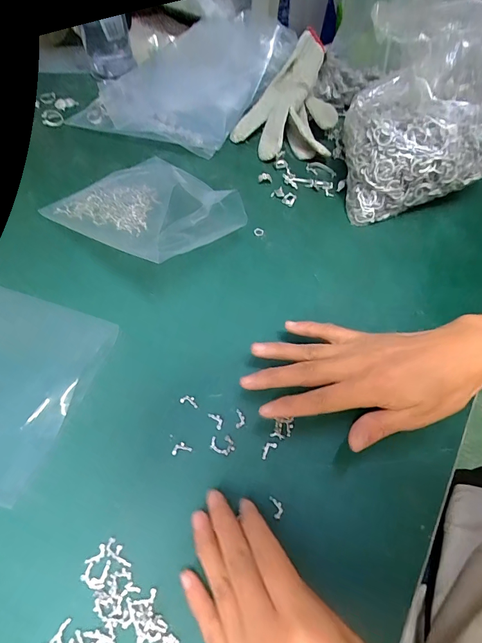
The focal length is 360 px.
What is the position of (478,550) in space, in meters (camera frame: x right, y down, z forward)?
(0.192, 0.185, 0.292)

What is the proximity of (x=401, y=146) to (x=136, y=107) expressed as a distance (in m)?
0.334

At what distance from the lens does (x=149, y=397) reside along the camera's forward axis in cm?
28.1

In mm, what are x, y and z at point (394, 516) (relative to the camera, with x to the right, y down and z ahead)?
(105, 134, 248)

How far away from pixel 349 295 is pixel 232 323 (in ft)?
0.389

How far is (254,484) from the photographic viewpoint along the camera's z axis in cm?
25.2

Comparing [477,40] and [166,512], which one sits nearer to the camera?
[166,512]

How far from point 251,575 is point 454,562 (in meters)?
0.209

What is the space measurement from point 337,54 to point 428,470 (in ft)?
1.740

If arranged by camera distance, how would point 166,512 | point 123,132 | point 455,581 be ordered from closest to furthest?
point 166,512 < point 455,581 < point 123,132

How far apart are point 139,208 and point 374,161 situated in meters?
0.248

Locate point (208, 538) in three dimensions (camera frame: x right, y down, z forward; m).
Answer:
(-0.019, 0.129, 0.214)

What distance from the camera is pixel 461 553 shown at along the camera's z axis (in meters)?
0.298

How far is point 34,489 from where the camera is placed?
0.788 ft

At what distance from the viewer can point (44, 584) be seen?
0.707ft

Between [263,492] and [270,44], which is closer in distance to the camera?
[263,492]

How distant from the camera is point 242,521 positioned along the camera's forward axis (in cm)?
21.8

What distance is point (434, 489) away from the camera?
0.260 m

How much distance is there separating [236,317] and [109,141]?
291 mm

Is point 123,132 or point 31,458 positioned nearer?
point 31,458

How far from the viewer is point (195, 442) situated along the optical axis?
26.4 cm

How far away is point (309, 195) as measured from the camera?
42.0cm

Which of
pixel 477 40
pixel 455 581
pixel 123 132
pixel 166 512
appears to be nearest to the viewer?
pixel 166 512
